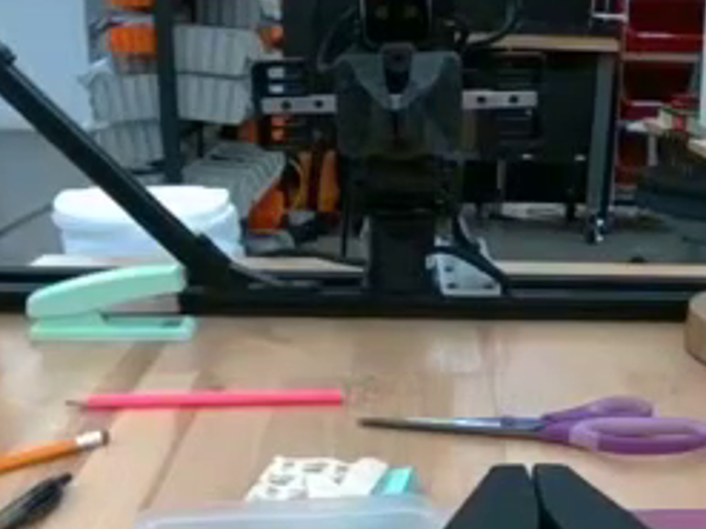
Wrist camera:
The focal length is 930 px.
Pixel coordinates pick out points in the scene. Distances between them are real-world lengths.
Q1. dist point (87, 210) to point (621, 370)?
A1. Point (621, 370) lies at a distance from point (87, 210) of about 186.8 centimeters.

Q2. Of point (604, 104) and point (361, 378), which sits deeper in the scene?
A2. Measured from the camera, the farther of point (604, 104) and point (361, 378) is point (604, 104).

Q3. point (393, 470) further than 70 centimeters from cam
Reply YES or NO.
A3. NO

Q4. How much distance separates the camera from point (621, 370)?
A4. Point (621, 370) is at a depth of 64.2 centimeters.

